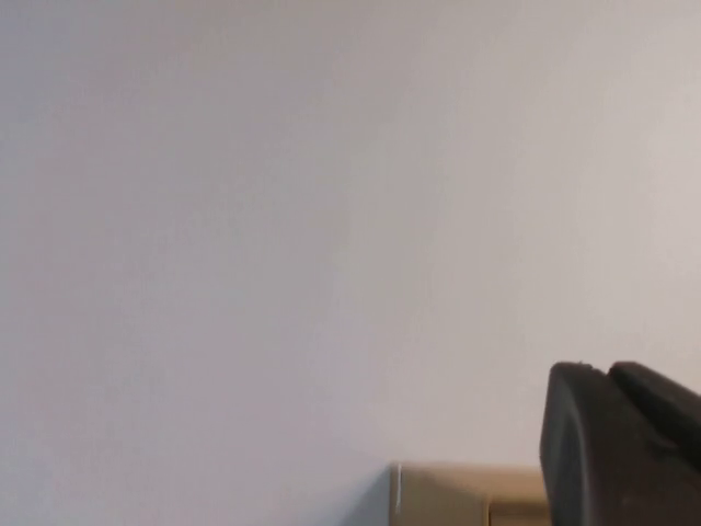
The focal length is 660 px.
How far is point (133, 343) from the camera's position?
1.882ft

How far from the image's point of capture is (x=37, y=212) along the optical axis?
1.857ft

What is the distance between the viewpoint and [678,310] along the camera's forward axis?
2.112 ft

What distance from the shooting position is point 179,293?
581 millimetres

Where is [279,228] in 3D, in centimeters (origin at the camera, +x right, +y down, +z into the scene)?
(-5.8, -3.9, 59.6)

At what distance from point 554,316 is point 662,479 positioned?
0.57 meters

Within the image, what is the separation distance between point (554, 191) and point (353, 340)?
236mm

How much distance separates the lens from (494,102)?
2.039 ft

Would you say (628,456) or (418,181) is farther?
(418,181)

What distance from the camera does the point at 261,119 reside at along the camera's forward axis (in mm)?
596

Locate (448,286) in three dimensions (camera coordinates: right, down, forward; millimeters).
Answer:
(97, 14, 614)

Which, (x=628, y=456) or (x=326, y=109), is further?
(x=326, y=109)

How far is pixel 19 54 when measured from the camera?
0.57 metres

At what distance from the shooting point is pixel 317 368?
0.60m

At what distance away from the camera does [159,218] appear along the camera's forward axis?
581 mm

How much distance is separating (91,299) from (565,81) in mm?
475

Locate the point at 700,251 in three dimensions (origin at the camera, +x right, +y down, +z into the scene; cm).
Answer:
(34.7, -1.9, 65.2)

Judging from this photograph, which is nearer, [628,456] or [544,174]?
[628,456]

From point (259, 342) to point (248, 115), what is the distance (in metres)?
0.20

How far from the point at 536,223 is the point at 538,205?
0.055ft

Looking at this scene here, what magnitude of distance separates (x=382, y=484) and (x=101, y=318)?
0.940ft
